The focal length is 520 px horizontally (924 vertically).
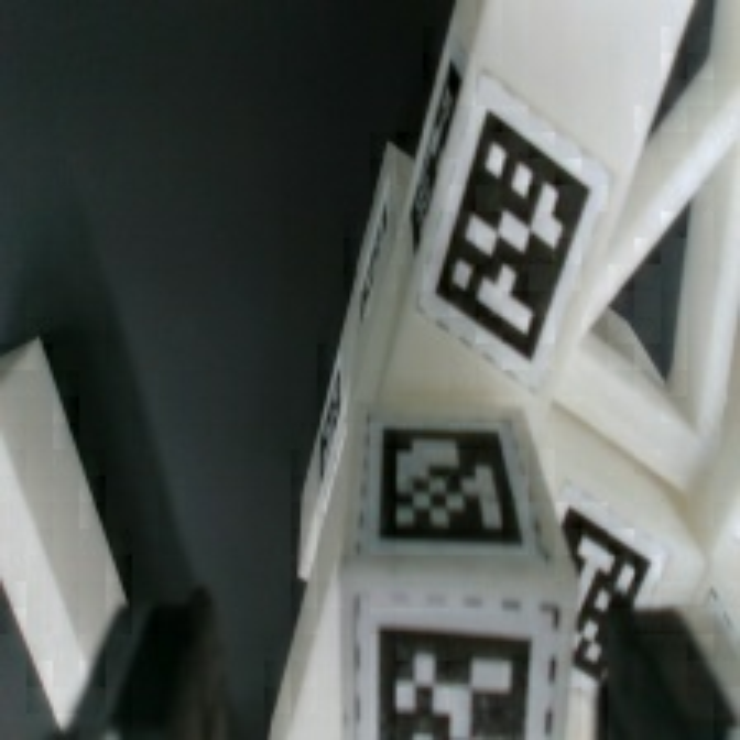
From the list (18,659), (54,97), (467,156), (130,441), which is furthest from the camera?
(18,659)

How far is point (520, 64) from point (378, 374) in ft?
0.143

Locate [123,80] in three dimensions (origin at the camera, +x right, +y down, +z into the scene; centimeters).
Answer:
(-8.8, -5.6, 18.3)

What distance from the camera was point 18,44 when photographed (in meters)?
0.180

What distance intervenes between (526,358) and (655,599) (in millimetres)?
47

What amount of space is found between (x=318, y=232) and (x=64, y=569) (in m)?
0.125

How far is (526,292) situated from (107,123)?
0.157 m

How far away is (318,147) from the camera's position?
0.616 feet

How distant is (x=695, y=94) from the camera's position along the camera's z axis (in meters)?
0.103

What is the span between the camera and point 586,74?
0.089m

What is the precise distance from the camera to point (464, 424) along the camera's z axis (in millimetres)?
94

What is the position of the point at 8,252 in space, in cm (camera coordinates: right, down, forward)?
(-13.9, -2.4, 19.8)

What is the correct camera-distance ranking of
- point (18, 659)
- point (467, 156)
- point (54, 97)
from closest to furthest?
point (467, 156) → point (54, 97) → point (18, 659)

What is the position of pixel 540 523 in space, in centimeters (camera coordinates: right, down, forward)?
(2.4, 1.3, 7.7)

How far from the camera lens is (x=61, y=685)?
0.696 ft

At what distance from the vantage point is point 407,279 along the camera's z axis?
0.103 metres

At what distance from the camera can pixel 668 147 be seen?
0.103m

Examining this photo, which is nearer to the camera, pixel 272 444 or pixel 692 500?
pixel 692 500

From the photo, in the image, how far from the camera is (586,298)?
9.8 centimetres

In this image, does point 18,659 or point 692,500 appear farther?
point 18,659

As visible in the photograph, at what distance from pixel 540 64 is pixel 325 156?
0.111 m

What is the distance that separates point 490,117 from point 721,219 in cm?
5.2

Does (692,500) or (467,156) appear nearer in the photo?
(467,156)
